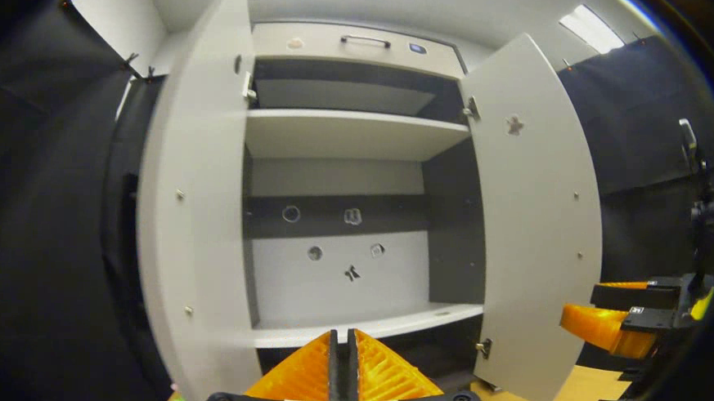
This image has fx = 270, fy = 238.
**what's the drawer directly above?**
The open cabinet compartment with shelves.

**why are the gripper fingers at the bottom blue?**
They're not blue, the gripper fingers at the bottom are orange.

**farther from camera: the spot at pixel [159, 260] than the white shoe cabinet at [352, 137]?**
No

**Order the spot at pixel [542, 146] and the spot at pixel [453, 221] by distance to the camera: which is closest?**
spot at pixel [542, 146]

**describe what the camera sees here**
A wide-angle view of a tall white cabinet with both doors open and mostly empty shelves, with dark curtains or panels on either side and orange gripper fingers at the bottom.

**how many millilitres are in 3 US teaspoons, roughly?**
About 15 ml, since a US teaspoon is roughly 4.93 ml.

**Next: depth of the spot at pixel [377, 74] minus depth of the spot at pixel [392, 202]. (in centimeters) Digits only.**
-18.3

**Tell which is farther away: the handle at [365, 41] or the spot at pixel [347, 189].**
spot at pixel [347, 189]

